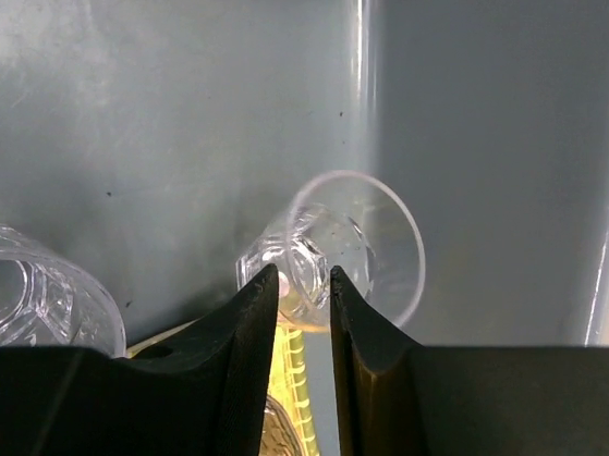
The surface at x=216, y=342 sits 8.2 centimeters from the camera.
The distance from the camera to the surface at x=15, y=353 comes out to 3.5 centimeters.
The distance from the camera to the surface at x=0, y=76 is 14.9 centimeters.
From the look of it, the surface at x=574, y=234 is 20.6 centimeters from the camera.
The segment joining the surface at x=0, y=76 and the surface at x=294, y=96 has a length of 13.0 centimeters.
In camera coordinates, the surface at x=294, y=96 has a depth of 23.0 centimeters.
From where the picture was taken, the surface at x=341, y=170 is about 26.1 centimeters away.
